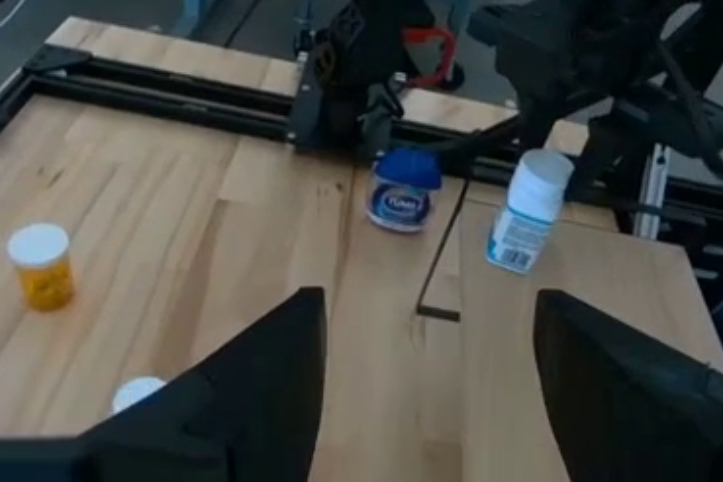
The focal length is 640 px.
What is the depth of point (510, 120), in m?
0.75
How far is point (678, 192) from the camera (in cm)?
85.5
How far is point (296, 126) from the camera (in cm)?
75.9
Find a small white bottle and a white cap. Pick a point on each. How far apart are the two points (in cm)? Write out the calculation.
Small white bottle: pixel (541, 177), depth ≈ 43.5 cm
White cap: pixel (40, 240), depth ≈ 51.7 cm
Difference in the image plane ≈ 39.2 cm
Depth difference = 51.7 − 43.5 = 8.2 cm
Distance = √(difference in the image plane² + depth difference²) = √(39.2² + 8.2²) = 40.0 cm
